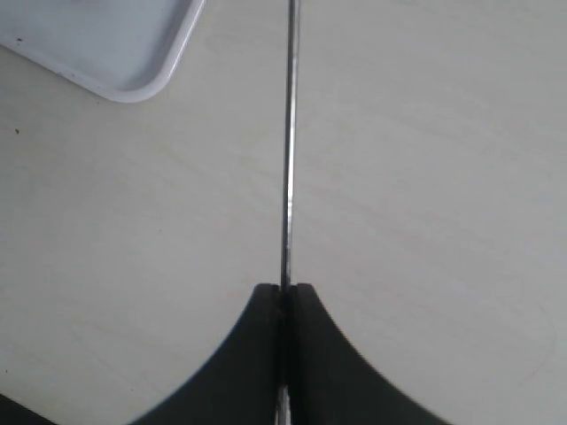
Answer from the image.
How far back from the lens is pixel (183,286)?
Options: 20.3 in | 39.0 in | 10.5 in | 5.5 in
10.5 in
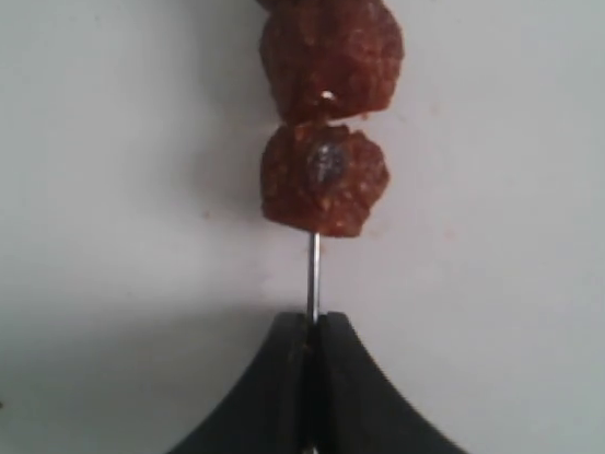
How far back from the lens is pixel (239,74)?
Options: 2.8 in | 1.6 in | 4.8 in | 0.9 in
4.8 in
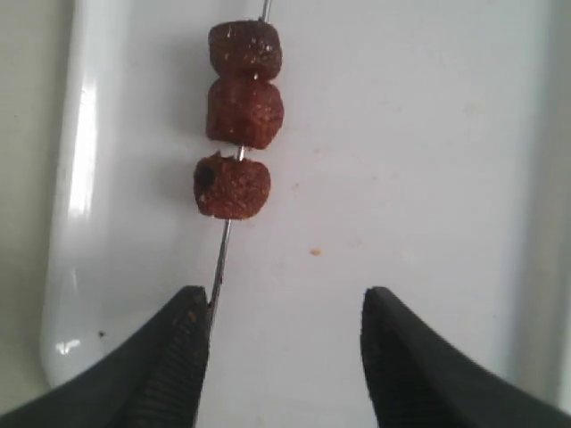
How far back from the lens is pixel (448,302)?
Options: 2.1 in | 3.6 in | 1.3 in | 6.2 in
6.2 in
